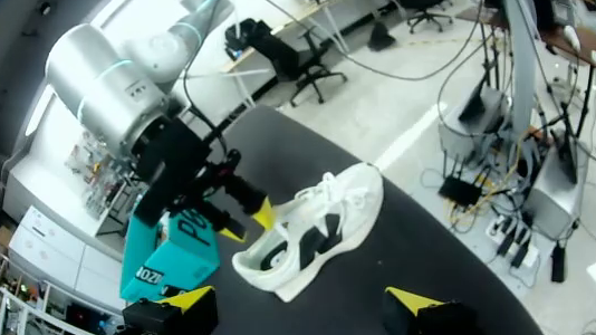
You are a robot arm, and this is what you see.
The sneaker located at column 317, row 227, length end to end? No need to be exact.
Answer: close to 28 cm
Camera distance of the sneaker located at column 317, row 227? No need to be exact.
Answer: About 36 cm from the camera.
